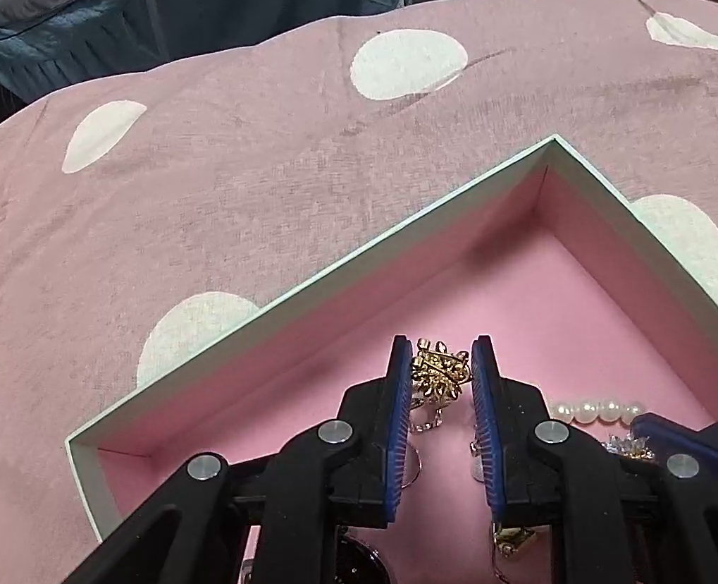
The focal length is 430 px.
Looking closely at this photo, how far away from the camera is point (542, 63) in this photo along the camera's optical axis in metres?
0.202

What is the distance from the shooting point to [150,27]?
2.024ft

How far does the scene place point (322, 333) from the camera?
0.151m

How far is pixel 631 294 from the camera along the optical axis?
13.5 centimetres

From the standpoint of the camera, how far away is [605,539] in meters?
0.050

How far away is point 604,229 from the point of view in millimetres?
129

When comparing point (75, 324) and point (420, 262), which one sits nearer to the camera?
point (420, 262)

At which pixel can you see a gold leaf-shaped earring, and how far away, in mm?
(437, 372), 126 mm

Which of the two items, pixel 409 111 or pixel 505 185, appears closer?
pixel 505 185

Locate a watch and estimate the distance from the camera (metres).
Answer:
(363, 579), 0.122 metres

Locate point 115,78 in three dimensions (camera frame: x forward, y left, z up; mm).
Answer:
(276, 204, 157)

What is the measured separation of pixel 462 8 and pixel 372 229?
7.28 inches

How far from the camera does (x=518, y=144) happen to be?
182 millimetres

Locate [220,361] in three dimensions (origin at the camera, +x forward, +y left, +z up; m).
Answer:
(0.129, 0.043, -0.022)

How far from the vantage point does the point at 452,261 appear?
0.532ft

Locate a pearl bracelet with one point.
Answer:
[596, 408]

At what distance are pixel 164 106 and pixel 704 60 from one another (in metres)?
0.345

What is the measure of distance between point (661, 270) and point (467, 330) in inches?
2.87

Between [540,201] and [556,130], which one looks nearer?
[540,201]

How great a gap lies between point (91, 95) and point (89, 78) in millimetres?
755
